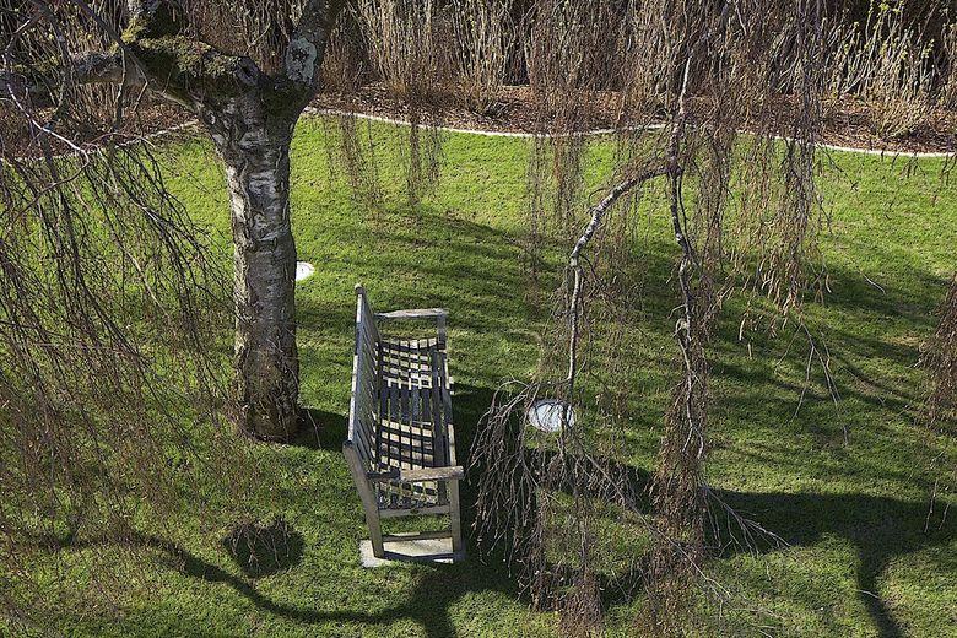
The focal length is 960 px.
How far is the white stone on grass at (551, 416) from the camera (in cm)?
372.1
